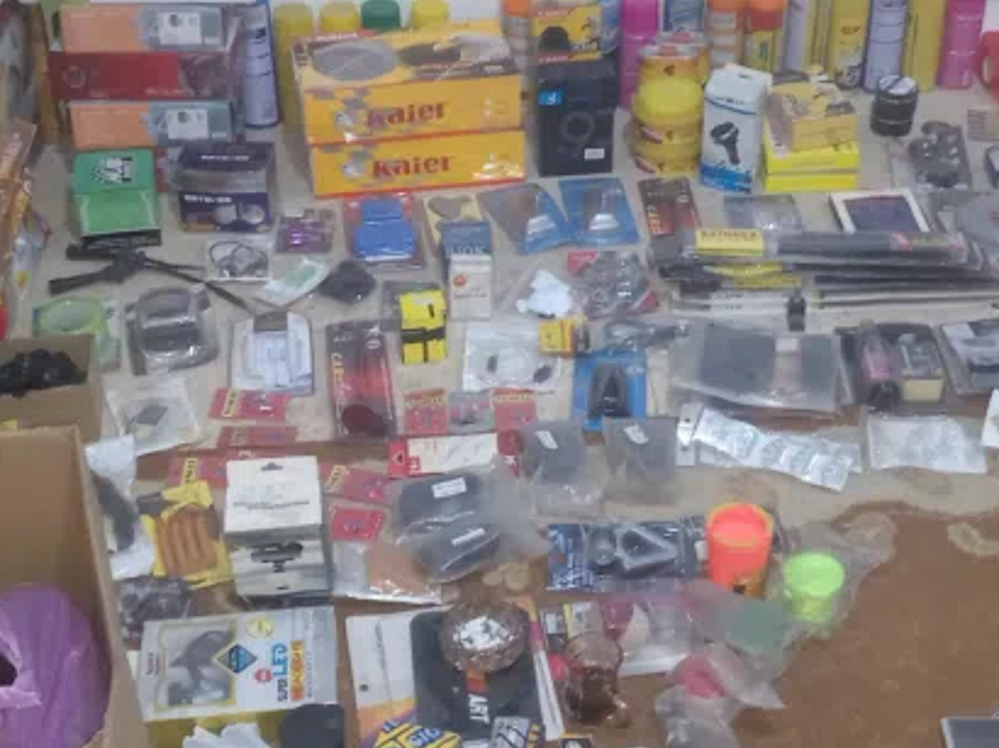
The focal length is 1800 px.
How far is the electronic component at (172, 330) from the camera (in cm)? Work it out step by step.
Endpoints: (125, 329), (216, 329)
True span ~ 12.8 cm
Span in the image = 216 - 125 = 91 px
Depth = focal length * true span / span in the image = 1800 * 12.8 / 91 = 253.2 cm
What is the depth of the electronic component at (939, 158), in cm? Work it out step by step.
Endpoints: (939, 121), (939, 188)
True span ~ 10.9 cm
Span in the image = 188 - 121 = 67 px
Depth = focal length * true span / span in the image = 1800 * 10.9 / 67 = 292.8 cm
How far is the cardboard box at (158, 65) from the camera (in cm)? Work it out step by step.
Endpoints: (50, 87), (244, 51)
True span ~ 30.9 cm
Span in the image = sqrt((244 - 50)**2 + (87 - 51)**2) = 197 px
Depth = focal length * true span / span in the image = 1800 * 30.9 / 197 = 282.3 cm
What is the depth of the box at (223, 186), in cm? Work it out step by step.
Endpoints: (171, 186), (276, 186)
True span ~ 16.4 cm
Span in the image = 276 - 171 = 105 px
Depth = focal length * true span / span in the image = 1800 * 16.4 / 105 = 281.1 cm
